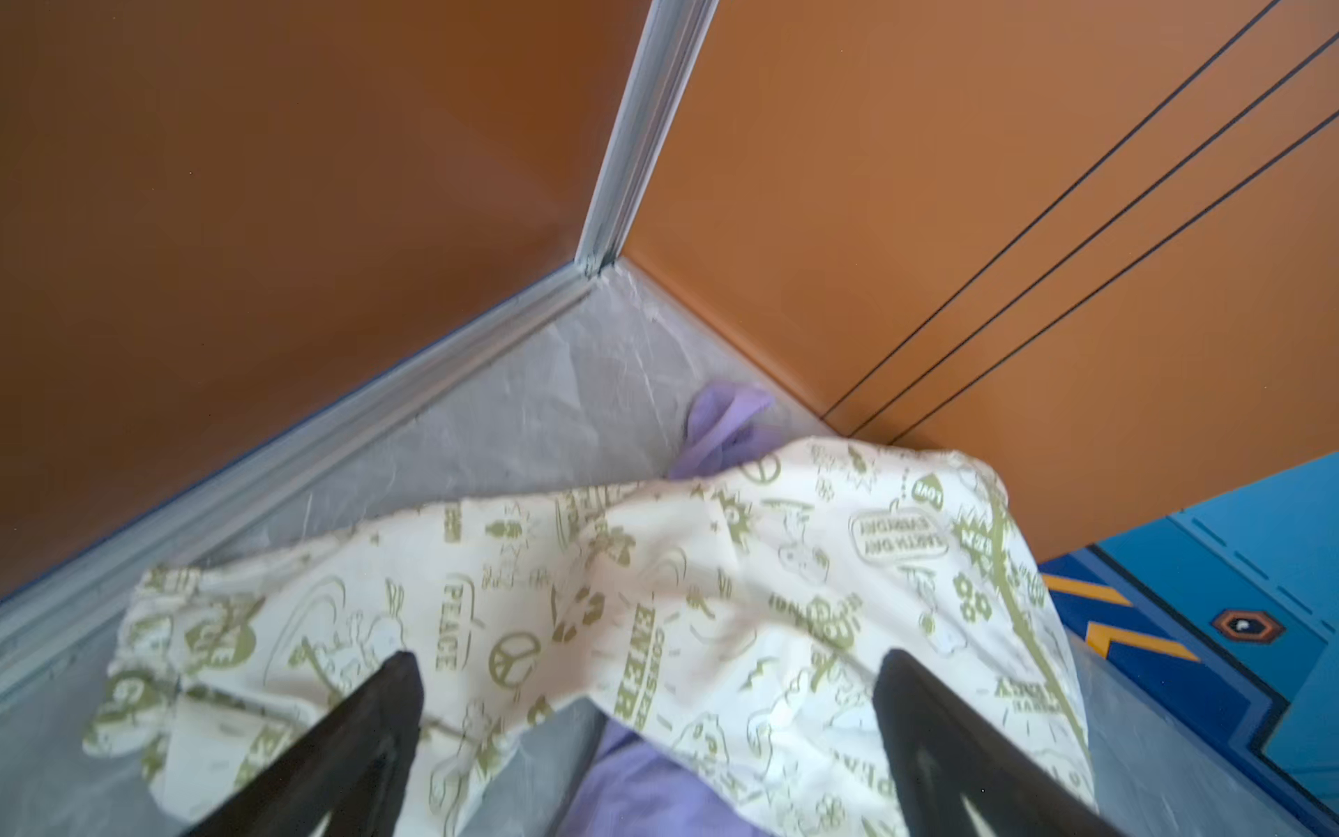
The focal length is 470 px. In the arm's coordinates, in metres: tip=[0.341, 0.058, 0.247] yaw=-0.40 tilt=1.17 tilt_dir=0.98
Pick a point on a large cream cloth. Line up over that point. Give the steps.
Large cream cloth: at (718, 602)
Spot straight below the gripper: (499, 757)
Gap right in the picture ≈ 0.096 m
Gap up in the picture ≈ 0.063 m
Picture right, in the arm's axes = (cos(yaw), sin(yaw)) = (cos(-0.40), sin(-0.40)) = (0.921, -0.389)
Picture up, in the arm's axes = (-sin(yaw), cos(yaw)) = (0.389, 0.921)
Move = gap right × picture right + gap up × picture up = 0.096 × (0.921, -0.389) + 0.063 × (0.389, 0.921) = (0.113, 0.021) m
New position = tip + move = (0.341, 0.058) + (0.113, 0.021) = (0.454, 0.079) m
Length of the move = √(0.113² + 0.021²) = 0.115 m
Lined up to begin with (within 0.02 m)? 0.115 ≥ 0.02, so no
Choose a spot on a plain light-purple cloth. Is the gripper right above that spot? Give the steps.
Plain light-purple cloth: at (639, 797)
Spot straight below the gripper: (499, 757)
Gap right in the picture ≈ 0.080 m
Gap up in the picture ≈ -0.014 m
Picture right, in the arm's axes = (cos(yaw), sin(yaw)) = (cos(-0.40), sin(-0.40)) = (0.921, -0.389)
Picture up, in the arm's axes = (-sin(yaw), cos(yaw)) = (0.389, 0.921)
Move = gap right × picture right + gap up × picture up = 0.080 × (0.921, -0.389) + (-0.014) × (0.389, 0.921) = (0.068, -0.044) m
New position = tip + move = (0.341, 0.058) + (0.068, -0.044) = (0.409, 0.014) m
Length of the move = √(0.068² + (-0.044)²) = 0.081 m
Lined up (within 0.02 m)? 0.081 ≥ 0.02, so no
